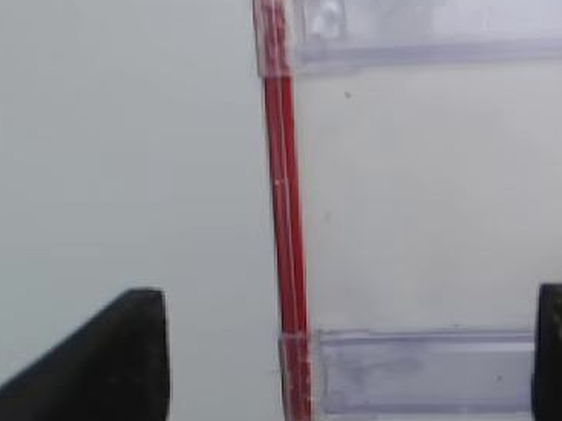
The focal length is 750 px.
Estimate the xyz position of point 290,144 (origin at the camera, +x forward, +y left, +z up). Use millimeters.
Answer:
(285, -3, 25)

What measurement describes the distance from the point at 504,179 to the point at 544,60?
0.046m

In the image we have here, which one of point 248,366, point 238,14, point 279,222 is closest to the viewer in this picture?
point 238,14

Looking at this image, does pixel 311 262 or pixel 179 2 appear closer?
pixel 179 2

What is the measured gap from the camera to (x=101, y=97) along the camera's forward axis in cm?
29.1

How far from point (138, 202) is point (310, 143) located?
73 millimetres

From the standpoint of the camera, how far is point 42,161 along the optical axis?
0.303 meters

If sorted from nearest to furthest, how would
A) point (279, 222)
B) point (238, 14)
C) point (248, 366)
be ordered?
point (238, 14), point (279, 222), point (248, 366)

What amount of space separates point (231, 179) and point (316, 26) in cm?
6.7

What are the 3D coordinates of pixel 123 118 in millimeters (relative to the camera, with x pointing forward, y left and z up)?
(292, 60, 35)

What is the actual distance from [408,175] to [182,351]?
0.391ft

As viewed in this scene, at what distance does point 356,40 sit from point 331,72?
0.049ft

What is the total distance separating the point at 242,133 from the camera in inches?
11.27

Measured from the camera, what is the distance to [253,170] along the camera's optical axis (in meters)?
0.290

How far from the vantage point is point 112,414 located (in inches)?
3.93

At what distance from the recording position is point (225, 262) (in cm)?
30.3

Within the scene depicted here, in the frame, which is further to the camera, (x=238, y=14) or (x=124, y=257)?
(x=124, y=257)

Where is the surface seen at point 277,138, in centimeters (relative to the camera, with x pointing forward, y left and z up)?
(28.4, 0.1, 2.7)

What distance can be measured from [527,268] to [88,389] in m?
0.225

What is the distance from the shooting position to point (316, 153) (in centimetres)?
28.4

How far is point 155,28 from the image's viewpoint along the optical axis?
0.279 m

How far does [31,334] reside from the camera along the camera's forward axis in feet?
1.074
